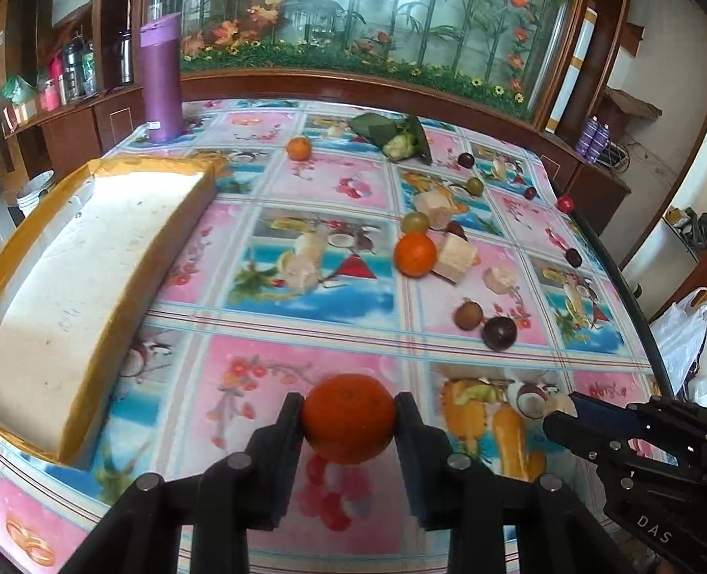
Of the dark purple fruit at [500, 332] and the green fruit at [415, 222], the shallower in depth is the dark purple fruit.
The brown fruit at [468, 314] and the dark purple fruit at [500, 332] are 28 mm apart.
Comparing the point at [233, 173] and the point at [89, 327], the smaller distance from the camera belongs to the point at [89, 327].
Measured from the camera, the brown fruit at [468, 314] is 217 mm away.
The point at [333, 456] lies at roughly 100 mm from the camera.
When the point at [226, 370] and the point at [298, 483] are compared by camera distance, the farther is the point at [226, 370].
